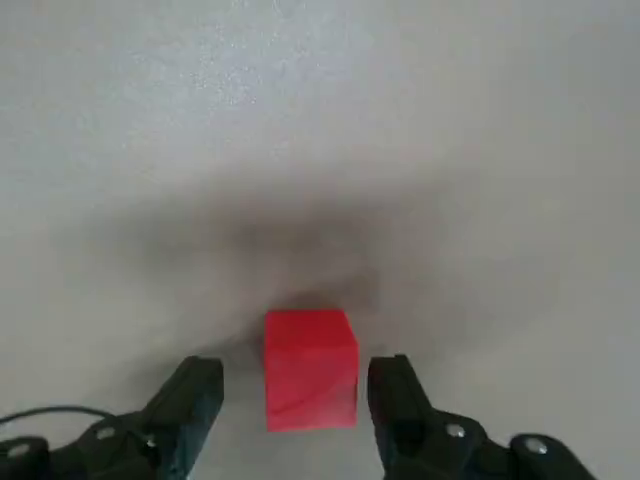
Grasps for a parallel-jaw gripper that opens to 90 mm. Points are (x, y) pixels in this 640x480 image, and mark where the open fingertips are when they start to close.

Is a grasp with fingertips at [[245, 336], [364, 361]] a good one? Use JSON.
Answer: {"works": true}

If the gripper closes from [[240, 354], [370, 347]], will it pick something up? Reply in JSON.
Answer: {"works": true}

